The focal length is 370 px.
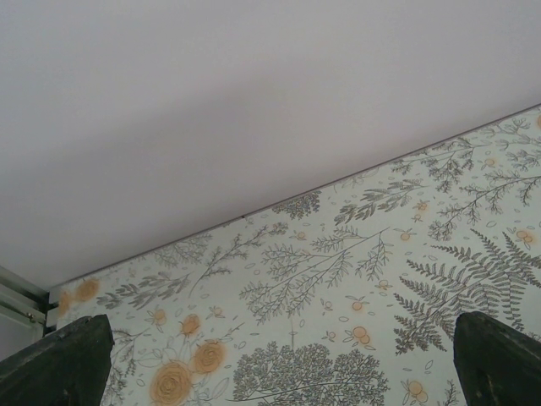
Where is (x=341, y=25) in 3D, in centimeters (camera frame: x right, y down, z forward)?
(6.0, -14.9, 30.6)

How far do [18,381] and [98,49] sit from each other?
26.7cm

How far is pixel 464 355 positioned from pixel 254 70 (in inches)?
11.04

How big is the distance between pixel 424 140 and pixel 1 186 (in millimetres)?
445

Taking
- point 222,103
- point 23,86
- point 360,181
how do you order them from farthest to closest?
point 360,181 > point 222,103 > point 23,86

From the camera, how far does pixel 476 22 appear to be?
335 mm

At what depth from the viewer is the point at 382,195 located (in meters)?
0.40

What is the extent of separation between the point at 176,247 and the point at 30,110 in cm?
20.2

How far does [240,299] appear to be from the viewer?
368mm

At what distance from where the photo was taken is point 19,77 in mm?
271

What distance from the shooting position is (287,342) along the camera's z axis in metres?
0.33

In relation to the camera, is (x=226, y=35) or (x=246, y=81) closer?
(x=226, y=35)

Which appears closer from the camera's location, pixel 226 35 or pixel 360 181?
pixel 226 35

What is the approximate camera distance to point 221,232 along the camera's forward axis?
423 mm

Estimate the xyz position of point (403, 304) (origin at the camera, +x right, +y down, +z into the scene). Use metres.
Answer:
(0.120, 0.092, 0.329)

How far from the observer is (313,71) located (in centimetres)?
33.1

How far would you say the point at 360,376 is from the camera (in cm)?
30.2

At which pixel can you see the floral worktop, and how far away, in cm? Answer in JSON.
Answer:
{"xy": [420, 253], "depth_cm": 35.4}
